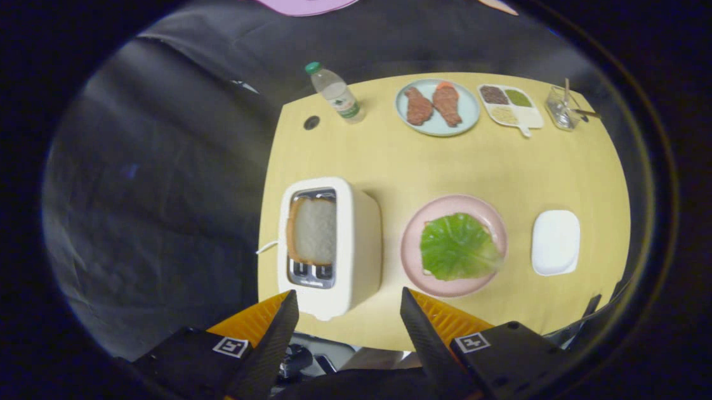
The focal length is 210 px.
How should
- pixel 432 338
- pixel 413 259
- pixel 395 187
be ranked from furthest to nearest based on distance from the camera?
pixel 395 187
pixel 413 259
pixel 432 338

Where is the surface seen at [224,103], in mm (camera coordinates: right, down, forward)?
(-485, -431, 589)

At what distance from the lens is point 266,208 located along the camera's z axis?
581 millimetres

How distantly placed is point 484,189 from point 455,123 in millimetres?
184

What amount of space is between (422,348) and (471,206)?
34.3 centimetres

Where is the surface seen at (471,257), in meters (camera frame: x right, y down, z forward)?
(0.208, 0.115, 0.320)

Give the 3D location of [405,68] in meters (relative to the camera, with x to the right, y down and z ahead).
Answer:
(0.180, -0.558, 0.603)

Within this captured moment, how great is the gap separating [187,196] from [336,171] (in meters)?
0.521

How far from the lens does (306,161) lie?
1.838 ft

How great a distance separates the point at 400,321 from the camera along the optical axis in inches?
14.26

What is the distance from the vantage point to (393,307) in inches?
14.83

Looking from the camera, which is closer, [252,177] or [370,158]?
[370,158]

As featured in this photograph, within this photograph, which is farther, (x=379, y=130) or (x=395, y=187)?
(x=379, y=130)

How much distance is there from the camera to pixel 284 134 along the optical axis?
2.077 ft

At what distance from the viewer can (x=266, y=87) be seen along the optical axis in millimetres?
662

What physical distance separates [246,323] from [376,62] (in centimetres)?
82.5

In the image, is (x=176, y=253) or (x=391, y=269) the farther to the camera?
(x=176, y=253)

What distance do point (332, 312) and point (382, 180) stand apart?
0.326 meters

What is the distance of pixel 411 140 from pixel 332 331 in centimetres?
56.4

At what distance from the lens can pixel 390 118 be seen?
500 mm

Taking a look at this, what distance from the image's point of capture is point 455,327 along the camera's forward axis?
0.268ft

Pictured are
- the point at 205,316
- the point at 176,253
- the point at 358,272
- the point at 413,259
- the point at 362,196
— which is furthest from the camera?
the point at 205,316

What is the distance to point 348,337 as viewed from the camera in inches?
15.38
